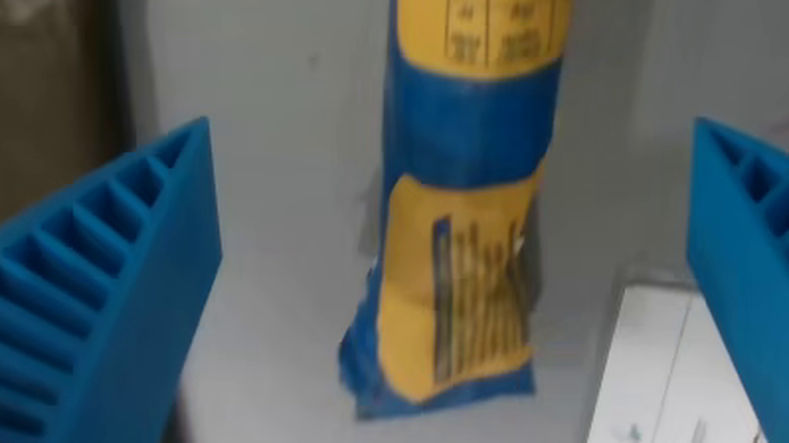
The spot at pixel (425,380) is 3.0 cm above the table.
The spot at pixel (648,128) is 0.0 cm above the table.
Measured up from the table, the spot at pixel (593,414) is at 0.0 cm.
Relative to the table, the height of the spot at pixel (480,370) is 2.5 cm.
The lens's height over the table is 22.6 cm.
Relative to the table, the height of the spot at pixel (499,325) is 2.7 cm.
